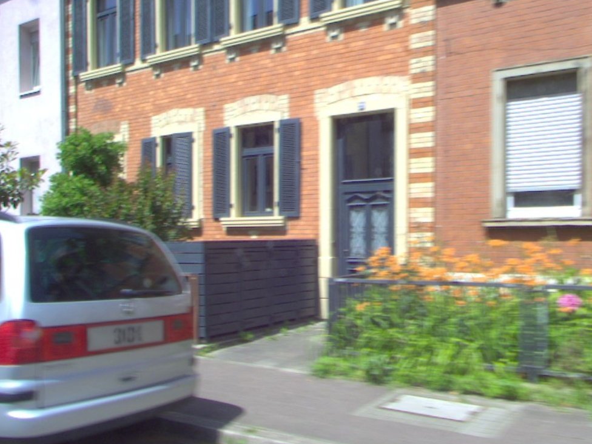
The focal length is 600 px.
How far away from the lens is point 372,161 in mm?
11028

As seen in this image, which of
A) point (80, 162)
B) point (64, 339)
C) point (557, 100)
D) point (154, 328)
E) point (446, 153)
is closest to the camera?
point (64, 339)

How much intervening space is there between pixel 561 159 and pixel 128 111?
886 cm

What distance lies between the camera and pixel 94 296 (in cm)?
383

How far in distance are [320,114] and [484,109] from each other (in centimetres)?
282

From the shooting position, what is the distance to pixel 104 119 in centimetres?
1342

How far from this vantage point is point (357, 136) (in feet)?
35.0

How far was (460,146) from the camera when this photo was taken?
8581mm

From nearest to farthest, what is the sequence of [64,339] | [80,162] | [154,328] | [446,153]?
1. [64,339]
2. [154,328]
3. [446,153]
4. [80,162]

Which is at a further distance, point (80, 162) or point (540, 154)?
point (80, 162)

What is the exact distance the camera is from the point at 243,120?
434 inches

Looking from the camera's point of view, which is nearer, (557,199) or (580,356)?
(580,356)

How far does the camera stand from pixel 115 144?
11768mm

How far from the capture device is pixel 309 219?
10147 mm

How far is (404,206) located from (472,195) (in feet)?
3.54

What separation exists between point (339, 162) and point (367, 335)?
4132 millimetres

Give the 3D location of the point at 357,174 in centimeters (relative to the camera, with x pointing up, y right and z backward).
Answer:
(81, 111, -1063)

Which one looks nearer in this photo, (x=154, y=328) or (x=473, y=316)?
(x=154, y=328)

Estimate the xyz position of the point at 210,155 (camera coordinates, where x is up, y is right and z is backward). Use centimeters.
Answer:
(122, -162, -1155)

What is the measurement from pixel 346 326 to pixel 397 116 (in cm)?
376

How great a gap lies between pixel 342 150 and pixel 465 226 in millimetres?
2521

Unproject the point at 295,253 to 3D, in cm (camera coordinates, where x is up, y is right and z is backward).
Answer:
(-48, -1, -940)

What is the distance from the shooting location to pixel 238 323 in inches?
325
